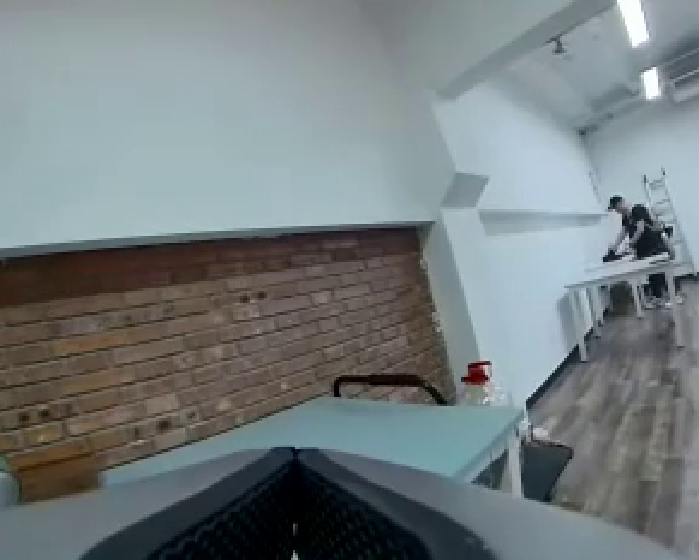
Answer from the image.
Please report the distance between the lens and point (433, 109). [metres] about 1.84 m
At what distance from the camera does point (486, 255) appear? [metres] about 2.11 m
I need the actual distance from point (265, 246) to point (433, 109), not the on-screen one. [metres] about 1.20 m
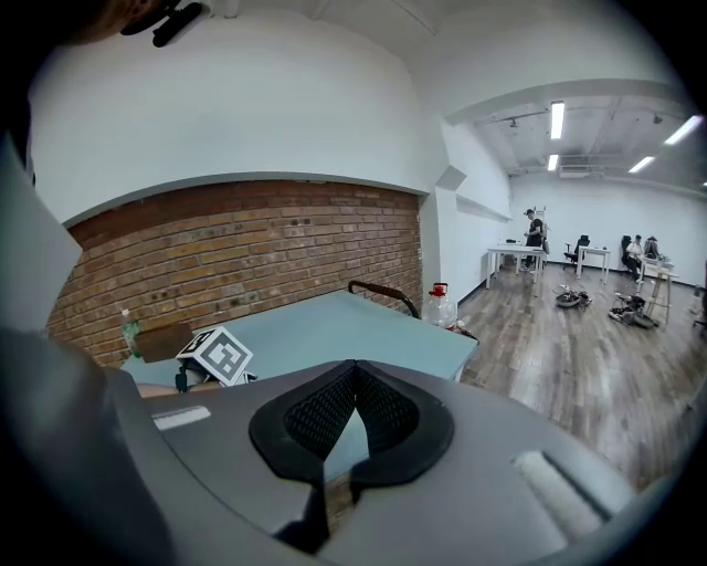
Please report the distance between the lens and point (234, 159). [metres] about 0.52 m
At what distance from the camera does point (375, 374) appear? [metres] about 0.09 m
I need the actual distance from point (346, 171) to point (375, 374), not the on-screen one. [metres] about 0.97 m
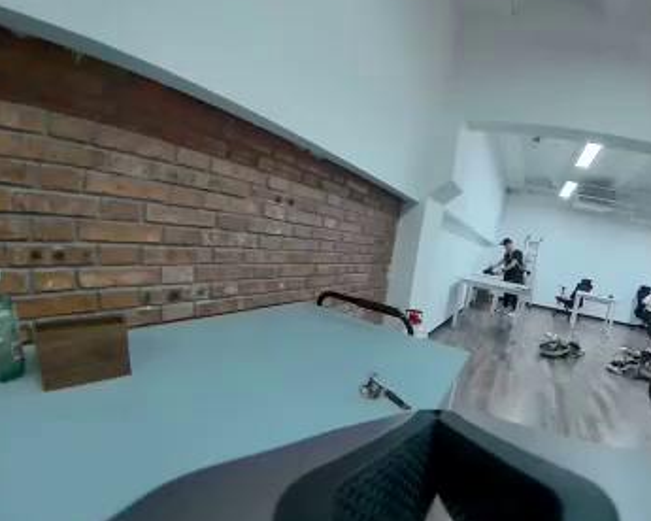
Please report the distance between the lens and point (340, 404). [metres] about 0.58 m
At what distance from the camera does point (519, 480) appear? [metres] about 0.05 m
I need the actual distance from point (506, 163) to point (561, 89), not the on-screen one. [metres] about 3.61 m
